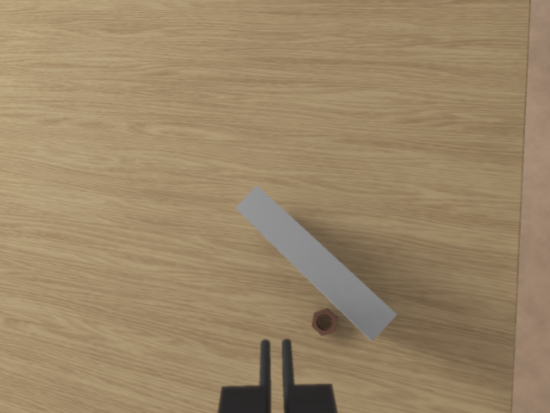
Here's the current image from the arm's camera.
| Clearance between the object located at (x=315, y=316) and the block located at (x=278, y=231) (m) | 0.009 |
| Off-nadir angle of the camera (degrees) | 18 |
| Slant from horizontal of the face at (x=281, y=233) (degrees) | 0 |
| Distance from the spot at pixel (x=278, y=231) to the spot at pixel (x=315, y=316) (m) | 0.095 |
